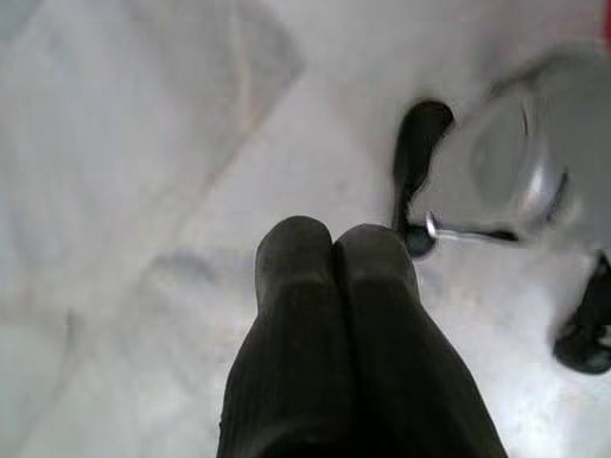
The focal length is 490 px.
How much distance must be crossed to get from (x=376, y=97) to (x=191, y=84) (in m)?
0.236

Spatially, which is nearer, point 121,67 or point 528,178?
point 528,178

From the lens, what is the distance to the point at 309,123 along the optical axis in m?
0.615

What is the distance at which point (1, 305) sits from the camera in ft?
2.164

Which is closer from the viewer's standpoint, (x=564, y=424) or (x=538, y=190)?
(x=538, y=190)

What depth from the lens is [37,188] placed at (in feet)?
2.107

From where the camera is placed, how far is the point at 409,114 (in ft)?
1.958

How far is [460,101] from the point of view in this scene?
1.974 feet

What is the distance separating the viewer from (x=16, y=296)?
65.6 cm

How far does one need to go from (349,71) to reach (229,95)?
0.154 meters

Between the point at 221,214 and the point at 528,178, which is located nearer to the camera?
the point at 528,178

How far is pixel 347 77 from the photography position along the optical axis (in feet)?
1.990

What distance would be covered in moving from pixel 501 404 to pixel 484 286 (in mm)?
159

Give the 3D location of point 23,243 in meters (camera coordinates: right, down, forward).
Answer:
(-0.385, 0.020, 0.649)

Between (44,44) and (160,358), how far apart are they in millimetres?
445

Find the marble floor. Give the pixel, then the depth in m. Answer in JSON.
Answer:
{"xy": [90, 123], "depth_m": 0.630}

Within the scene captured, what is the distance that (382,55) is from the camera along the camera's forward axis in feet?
1.972

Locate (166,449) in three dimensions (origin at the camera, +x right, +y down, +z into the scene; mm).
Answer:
(-193, 306, 668)
